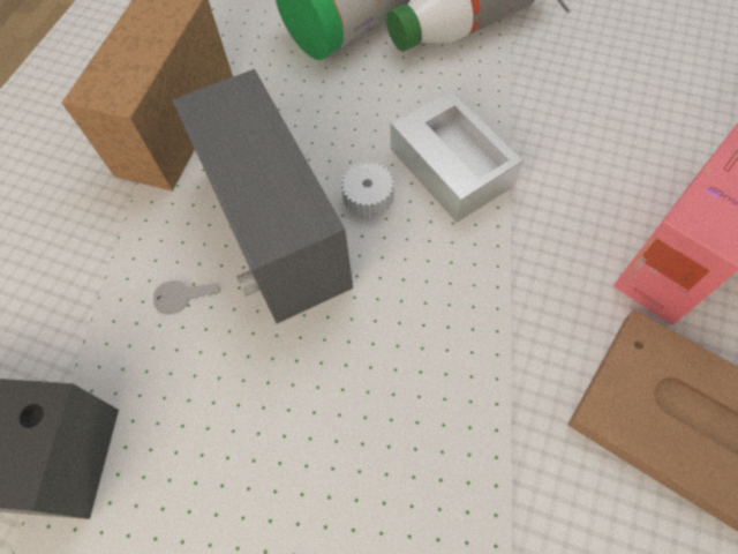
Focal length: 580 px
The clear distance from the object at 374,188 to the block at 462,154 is 2 centimetres.
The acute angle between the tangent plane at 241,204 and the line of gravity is 90 degrees.
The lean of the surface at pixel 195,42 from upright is 0 degrees.
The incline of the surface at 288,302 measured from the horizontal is 90 degrees.
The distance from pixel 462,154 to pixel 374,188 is 7 centimetres.
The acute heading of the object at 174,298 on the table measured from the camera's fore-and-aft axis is 84 degrees.
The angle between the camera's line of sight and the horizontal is 64 degrees.
